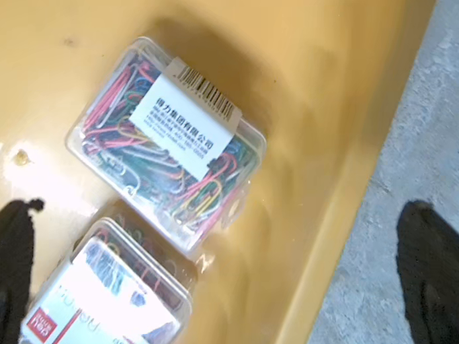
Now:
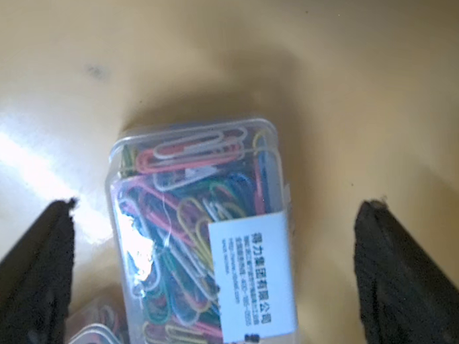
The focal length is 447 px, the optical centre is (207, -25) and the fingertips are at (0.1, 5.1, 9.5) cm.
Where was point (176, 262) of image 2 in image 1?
[139, 158]
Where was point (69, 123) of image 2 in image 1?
[60, 84]
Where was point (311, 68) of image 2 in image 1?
out of view
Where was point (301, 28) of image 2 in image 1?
out of view
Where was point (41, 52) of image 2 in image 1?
[34, 39]
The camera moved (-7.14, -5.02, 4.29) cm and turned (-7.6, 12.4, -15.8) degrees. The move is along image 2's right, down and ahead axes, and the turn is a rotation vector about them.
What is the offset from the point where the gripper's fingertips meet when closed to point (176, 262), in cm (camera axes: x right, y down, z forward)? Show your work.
In image 1: (139, 158)
Lens distortion: small
Corrected for the turn = (139, 158) rotated by (7.6, -12.4, 15.8) degrees = (-1, 63)
Disparity in y = 63 - 262 = -199 px
Pixels from centre = 63 - (-25) = 88 px
Depth = (focal length * move down - pixels from centre * move ahead) / disparity = (447 * (-5.02) - 88 * 4.29) / (-199) = (-2243.94 - 377.52) / (-199) = -2621.46 / (-199) = 13.2 cm
Right of the camera ≈ -0.9 cm
Down from the camera ≈ 7.9 cm
Offset = (right, down, depth) - fingertips = (-0.9, 7.9, 13.2) - (0.1, 5.1, 9.5) = (-1.0, 2.8, 3.7) cm
Would closing now pinch that exact spot? no
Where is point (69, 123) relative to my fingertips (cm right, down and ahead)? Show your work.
In image 1: (60, 84)
Lens distortion: small
Corrected for the turn = (60, 84) rotated by (7.6, -12.4, 15.8) degrees = (-71, -30)
Disparity in y = -30 - 123 = -153 px
Pixels from centre = -30 - (-25) = -5 px
Depth = (focal length * move down - pixels from centre * move ahead) / disparity = (447 * (-5.02) - (-5) * 4.29) / (-153) = (-2243.94 - (-21.45)) / (-153) = -2222.49 / (-153) = 14.5 cm
Right of the camera ≈ -4.5 cm
Down from the camera ≈ 4.5 cm
Offset = (right, down, depth) - fingertips = (-4.5, 4.5, 14.5) - (0.1, 5.1, 9.5) = (-4.6, -0.6, 5.0) cm
Would closing now pinch that exact spot? no
